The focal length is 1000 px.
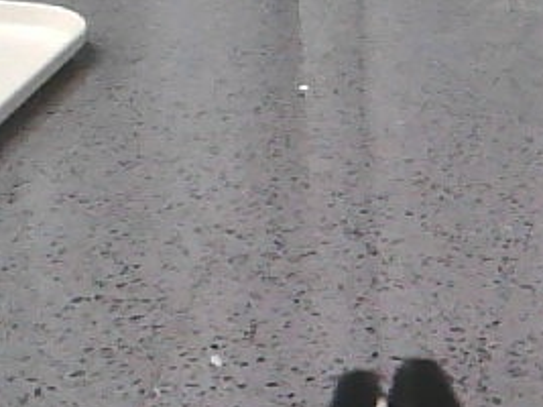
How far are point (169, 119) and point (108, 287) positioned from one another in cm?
12.4

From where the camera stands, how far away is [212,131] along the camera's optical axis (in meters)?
0.396

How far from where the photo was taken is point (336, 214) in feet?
1.105

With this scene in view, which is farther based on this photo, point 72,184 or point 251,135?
point 251,135

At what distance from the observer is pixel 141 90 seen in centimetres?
43.5

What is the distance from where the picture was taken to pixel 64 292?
0.965 feet

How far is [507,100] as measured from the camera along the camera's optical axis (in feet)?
1.419

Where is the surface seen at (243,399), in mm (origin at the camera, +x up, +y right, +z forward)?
(-48, -7, 252)

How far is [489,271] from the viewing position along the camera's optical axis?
30.6cm

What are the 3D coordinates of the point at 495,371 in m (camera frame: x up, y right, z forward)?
(-0.044, 0.059, 0.261)

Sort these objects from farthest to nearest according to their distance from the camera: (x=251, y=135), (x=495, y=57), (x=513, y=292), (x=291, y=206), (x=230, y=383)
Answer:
1. (x=495, y=57)
2. (x=251, y=135)
3. (x=291, y=206)
4. (x=513, y=292)
5. (x=230, y=383)

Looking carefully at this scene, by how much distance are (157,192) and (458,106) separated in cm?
14.7

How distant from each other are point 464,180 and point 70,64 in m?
0.195

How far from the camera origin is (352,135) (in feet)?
1.297

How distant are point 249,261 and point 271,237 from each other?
0.017m

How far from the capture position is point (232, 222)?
1.088ft

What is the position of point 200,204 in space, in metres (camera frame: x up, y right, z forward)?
(0.000, -0.024, 0.342)

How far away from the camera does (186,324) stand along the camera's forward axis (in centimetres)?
28.0

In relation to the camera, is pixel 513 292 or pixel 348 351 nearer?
pixel 348 351

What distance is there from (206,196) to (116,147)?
5.2 centimetres

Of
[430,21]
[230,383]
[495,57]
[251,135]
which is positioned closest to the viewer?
[230,383]

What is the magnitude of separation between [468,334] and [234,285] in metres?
0.070

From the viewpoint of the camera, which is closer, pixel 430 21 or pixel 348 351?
pixel 348 351
